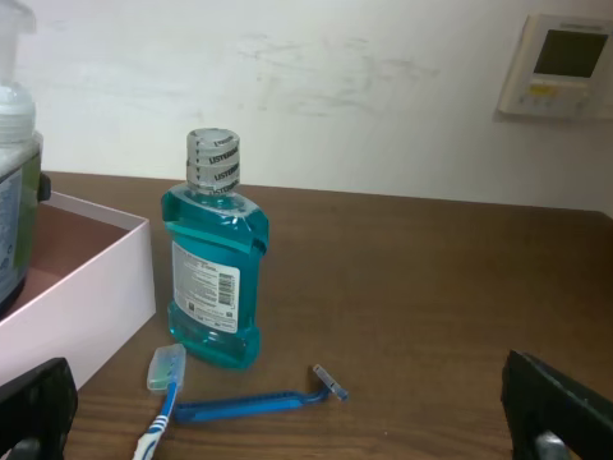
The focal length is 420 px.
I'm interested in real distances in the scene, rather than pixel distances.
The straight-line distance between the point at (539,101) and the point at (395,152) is 204 millimetres.
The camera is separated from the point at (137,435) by 255 millimetres.
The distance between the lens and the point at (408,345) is 366 millimetres.
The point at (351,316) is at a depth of 389 millimetres.
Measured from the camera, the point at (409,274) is 469 millimetres away.
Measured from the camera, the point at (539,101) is 597 millimetres away.
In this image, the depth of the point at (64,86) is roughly 529 millimetres.
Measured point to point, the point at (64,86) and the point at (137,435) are 477 millimetres apart.
